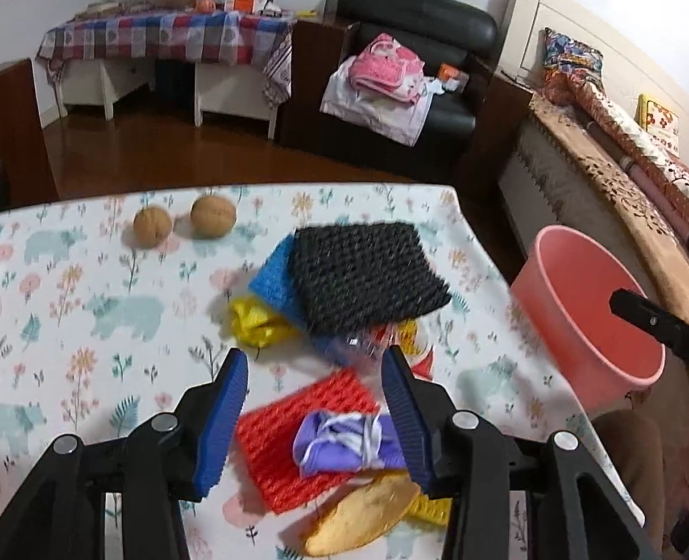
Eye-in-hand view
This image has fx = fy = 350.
1. Which is farther out, the sofa at (445, 121) or the spot at (314, 266)?
sofa at (445, 121)
2. Which one is closer to the lens, the pink bucket at (584, 315) or the floral tablecloth at (92, 315), in this image?
floral tablecloth
3. From the camera, how far is the yellow wrapper at (254, 323)? (Unit: inches) Digits only.
8.8
4. Tell me which of the blue sponge at (277, 275) and the purple wrapper at (348, 446) sits nearer to the lens.
purple wrapper
5. How far away from the viewer does the spot at (87, 80) sit? (Unit: inches) Digits only.
46.0
